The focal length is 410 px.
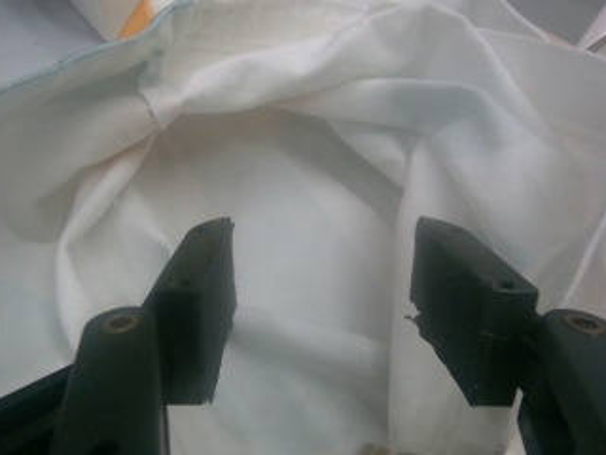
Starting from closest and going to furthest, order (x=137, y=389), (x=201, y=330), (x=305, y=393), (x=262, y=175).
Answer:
(x=137, y=389)
(x=201, y=330)
(x=305, y=393)
(x=262, y=175)

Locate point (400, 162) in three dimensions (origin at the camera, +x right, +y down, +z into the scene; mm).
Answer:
(48, -32, 206)

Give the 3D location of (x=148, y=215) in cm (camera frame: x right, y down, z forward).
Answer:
(-8.1, -0.6, 21.3)

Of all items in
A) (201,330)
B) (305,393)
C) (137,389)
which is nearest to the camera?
(137,389)

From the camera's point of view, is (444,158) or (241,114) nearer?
(444,158)

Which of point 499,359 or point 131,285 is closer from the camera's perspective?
point 499,359

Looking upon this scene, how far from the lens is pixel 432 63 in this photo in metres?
0.198

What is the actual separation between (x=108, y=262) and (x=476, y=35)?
0.654 ft

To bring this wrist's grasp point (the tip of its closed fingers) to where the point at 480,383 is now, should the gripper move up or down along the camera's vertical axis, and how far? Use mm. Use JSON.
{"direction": "down", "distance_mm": 22}

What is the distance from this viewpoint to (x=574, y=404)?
55 mm

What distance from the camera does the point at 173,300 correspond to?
71 mm

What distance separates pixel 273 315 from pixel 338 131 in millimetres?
101

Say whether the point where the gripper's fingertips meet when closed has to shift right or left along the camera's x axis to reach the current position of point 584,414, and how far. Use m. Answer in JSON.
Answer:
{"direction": "right", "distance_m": 0.031}

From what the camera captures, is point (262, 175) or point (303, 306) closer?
point (303, 306)

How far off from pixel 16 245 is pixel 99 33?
189 millimetres

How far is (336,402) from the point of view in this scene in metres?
0.173

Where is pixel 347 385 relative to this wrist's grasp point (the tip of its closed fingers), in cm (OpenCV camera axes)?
(1.4, 6.1, 6.3)

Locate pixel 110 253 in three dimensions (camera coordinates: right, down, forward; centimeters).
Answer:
(-9.3, 1.2, 19.5)

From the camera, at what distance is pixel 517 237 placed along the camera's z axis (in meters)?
0.138

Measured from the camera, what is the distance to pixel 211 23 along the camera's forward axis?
0.173 metres

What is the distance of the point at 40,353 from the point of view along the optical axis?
167 millimetres

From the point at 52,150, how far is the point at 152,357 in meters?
0.135

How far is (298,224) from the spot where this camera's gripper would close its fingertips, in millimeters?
111

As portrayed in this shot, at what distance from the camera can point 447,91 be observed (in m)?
0.185

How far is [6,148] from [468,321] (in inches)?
6.71

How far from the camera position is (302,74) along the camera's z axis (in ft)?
0.598

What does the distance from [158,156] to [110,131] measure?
0.271 ft
